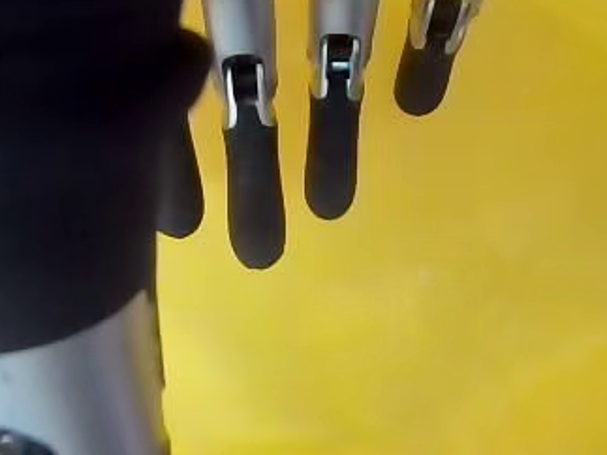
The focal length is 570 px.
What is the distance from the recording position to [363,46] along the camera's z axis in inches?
4.82

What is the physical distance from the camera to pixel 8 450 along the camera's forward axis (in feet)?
0.201

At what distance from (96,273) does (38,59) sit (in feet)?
0.072

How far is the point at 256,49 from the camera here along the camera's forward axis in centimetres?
11.7

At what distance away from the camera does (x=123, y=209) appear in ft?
0.186

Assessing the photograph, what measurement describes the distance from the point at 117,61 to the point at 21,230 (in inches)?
0.70

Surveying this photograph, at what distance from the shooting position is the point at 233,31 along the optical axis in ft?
0.365

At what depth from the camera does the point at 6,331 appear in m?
0.055

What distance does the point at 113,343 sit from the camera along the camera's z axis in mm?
62

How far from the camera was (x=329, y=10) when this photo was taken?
0.372 ft

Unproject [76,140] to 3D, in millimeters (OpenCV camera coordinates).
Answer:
(-20, -8, 50)

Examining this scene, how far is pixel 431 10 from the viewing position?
0.402ft

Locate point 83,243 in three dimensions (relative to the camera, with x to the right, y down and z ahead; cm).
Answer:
(-2.2, 0.2, 5.5)

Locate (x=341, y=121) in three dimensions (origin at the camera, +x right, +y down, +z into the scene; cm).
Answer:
(0.9, -2.6, 13.5)
